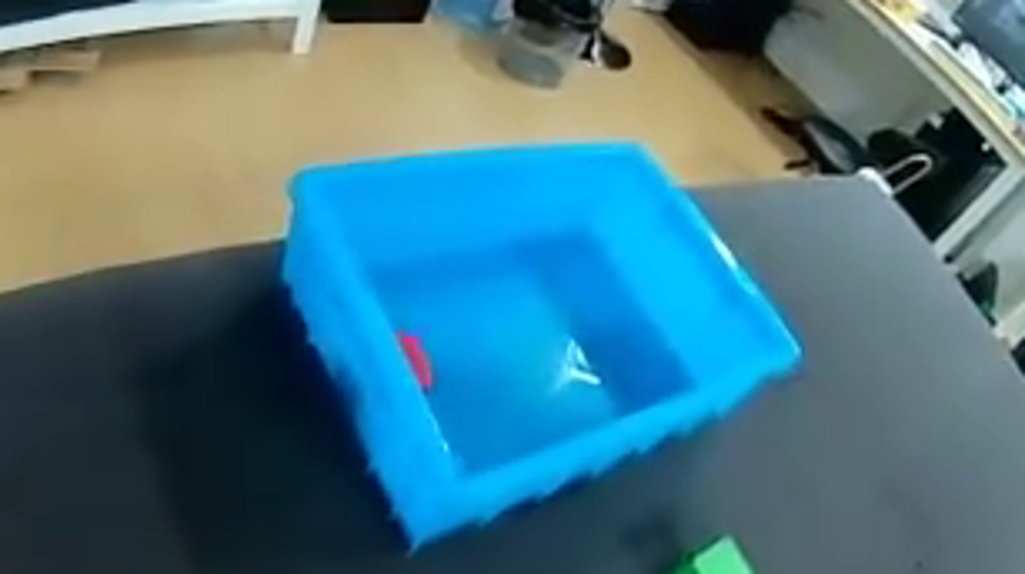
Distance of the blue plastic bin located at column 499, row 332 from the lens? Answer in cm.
About 37.8 cm from the camera.
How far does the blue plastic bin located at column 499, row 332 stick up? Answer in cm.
I'd say 7.3 cm.
